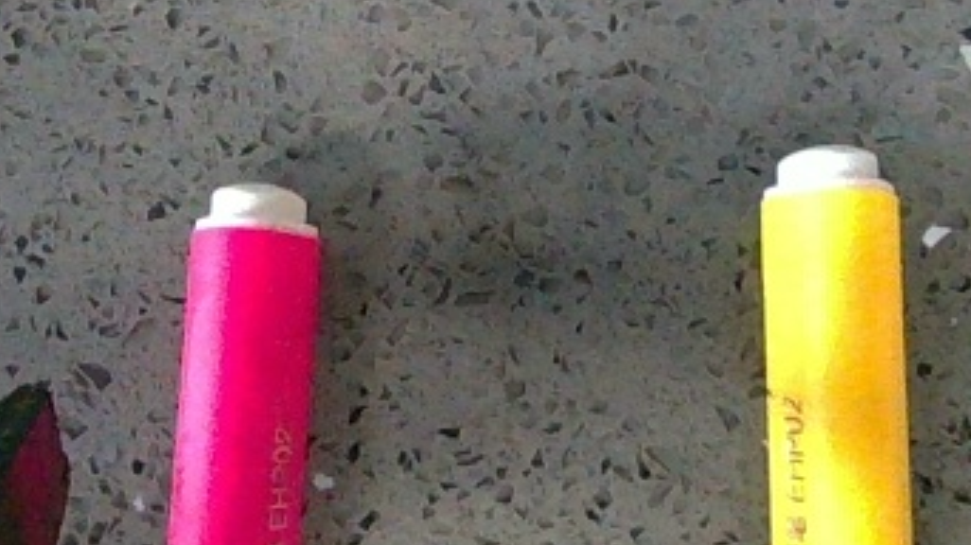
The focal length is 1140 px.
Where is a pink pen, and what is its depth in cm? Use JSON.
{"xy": [251, 285], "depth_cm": 12.6}
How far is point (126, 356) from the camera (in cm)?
14.2
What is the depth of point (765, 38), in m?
0.142
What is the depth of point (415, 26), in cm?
14.6
